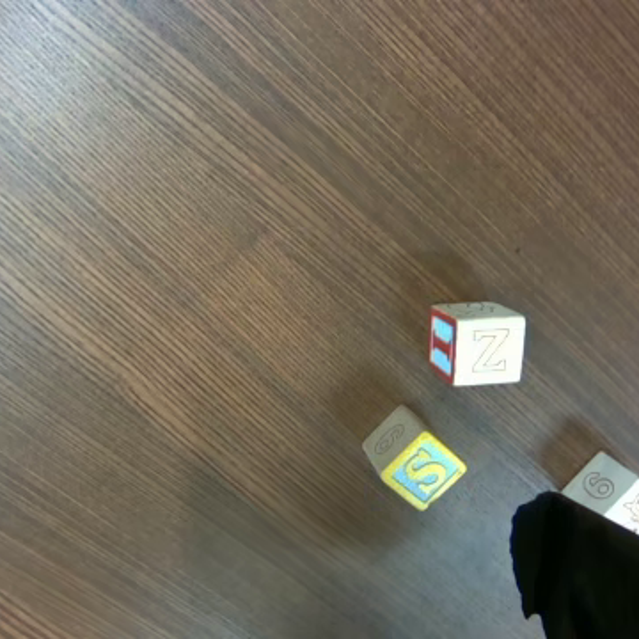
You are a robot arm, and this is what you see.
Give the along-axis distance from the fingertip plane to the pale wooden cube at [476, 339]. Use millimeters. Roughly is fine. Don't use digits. One hundred forty-three millimetres
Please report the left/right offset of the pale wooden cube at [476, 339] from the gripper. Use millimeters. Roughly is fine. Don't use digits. Right by ninety-five millimetres
